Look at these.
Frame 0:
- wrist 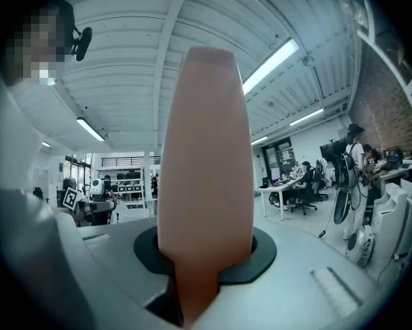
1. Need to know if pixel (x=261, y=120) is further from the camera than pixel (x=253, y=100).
Yes
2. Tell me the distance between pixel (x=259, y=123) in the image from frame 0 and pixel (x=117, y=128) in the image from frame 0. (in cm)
Roughly 481 centimetres
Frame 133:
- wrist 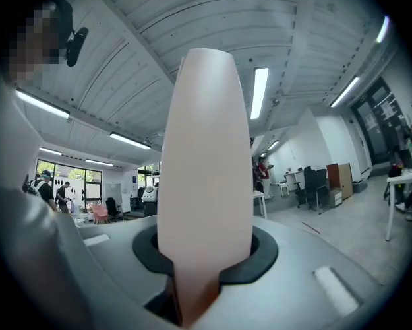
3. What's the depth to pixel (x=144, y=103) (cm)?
Roughly 160 centimetres
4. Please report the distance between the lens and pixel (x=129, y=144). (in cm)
Roughly 295 centimetres
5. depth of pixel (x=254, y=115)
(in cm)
Roughly 185 centimetres
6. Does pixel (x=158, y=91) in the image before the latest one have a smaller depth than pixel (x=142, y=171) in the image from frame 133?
Yes
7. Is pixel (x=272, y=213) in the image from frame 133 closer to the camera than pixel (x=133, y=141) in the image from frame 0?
Yes
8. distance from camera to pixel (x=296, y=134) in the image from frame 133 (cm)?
Roughly 290 centimetres
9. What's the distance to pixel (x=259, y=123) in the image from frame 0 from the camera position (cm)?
Roughly 328 centimetres
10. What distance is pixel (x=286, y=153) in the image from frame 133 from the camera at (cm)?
Roughly 392 centimetres
